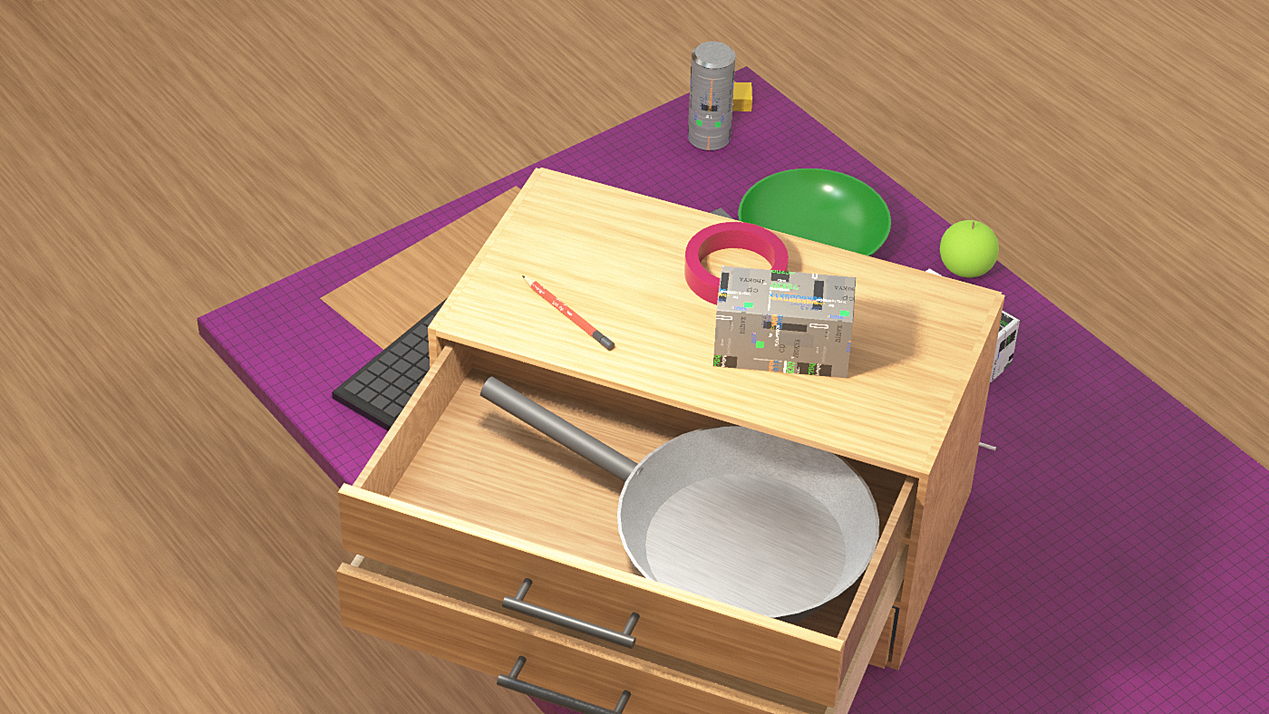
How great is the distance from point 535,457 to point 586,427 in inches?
2.50

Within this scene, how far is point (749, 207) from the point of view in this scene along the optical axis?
2.819 meters

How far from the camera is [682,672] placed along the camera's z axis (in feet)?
6.973

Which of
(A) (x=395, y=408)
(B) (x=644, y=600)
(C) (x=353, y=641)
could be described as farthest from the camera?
(C) (x=353, y=641)

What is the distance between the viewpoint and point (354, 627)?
2.251m

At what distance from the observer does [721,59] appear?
112.46 inches

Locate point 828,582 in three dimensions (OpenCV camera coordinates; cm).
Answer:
(17.8, 20.6, 218.2)

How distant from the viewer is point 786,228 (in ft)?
9.298

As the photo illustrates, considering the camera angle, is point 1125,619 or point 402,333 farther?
point 402,333

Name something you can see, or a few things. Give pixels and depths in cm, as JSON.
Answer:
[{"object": "pan", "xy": [731, 512], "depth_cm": 224.1}, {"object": "bowl", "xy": [819, 208], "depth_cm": 285.4}]

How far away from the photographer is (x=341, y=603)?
7.326 ft

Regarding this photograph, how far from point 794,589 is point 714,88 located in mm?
879

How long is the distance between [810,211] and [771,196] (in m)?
0.051

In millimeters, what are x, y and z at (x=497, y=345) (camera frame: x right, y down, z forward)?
(-131, -11, 2276)

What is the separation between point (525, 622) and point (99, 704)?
1130 millimetres

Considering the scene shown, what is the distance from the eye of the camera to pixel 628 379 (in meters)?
2.247

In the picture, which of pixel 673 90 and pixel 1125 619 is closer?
pixel 1125 619

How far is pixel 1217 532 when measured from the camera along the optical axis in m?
2.503
